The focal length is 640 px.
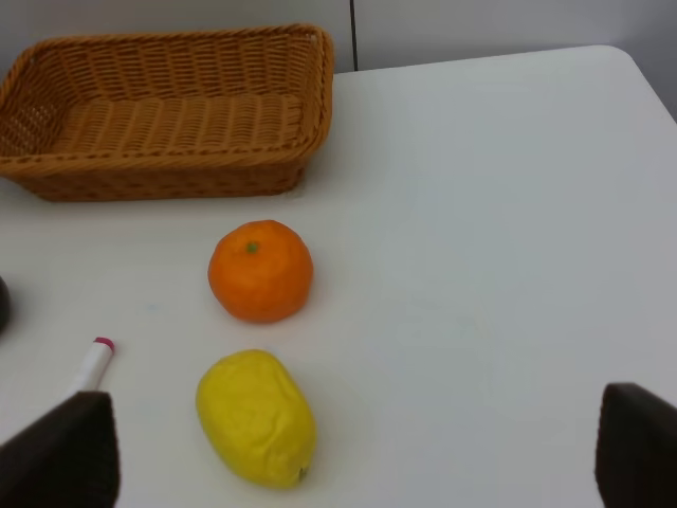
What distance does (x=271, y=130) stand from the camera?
60.4 cm

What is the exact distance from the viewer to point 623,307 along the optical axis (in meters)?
0.44

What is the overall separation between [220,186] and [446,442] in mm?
274

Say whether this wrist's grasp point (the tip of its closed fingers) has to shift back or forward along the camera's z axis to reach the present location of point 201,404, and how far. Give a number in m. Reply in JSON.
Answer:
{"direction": "forward", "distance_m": 0.241}

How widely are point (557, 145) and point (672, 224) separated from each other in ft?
0.40

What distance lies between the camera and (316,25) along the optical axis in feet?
1.98

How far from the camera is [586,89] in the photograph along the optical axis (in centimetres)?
61.4

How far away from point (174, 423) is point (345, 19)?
0.43 m

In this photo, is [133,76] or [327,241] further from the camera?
[133,76]

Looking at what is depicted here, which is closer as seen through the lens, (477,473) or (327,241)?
(477,473)

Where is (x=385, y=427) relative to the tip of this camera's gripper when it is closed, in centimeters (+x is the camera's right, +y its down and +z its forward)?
(2.6, 7.2, 27.3)

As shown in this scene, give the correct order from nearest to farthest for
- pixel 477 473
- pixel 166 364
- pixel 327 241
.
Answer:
pixel 477 473 < pixel 166 364 < pixel 327 241

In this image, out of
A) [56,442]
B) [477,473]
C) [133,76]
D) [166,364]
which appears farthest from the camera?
[133,76]

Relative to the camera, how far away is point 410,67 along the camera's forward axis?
66.7cm

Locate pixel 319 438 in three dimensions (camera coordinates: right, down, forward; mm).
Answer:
(-10, 110, 391)

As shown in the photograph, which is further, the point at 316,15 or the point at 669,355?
the point at 316,15

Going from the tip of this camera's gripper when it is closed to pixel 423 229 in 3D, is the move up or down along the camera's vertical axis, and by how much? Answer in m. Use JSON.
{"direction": "up", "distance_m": 0.054}

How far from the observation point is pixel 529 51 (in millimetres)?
672

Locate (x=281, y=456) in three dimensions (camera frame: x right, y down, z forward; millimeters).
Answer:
(-29, 106, 344)

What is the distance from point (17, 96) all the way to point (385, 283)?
0.38m

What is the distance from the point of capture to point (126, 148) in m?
0.60

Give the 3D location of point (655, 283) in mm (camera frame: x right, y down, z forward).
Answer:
(224, 17, 451)

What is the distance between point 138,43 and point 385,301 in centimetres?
35.6

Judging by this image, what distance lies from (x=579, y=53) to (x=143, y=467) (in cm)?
56.5

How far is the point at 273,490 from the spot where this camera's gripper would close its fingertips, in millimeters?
274

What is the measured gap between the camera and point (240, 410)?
348 mm

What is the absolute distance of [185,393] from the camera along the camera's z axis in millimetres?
420
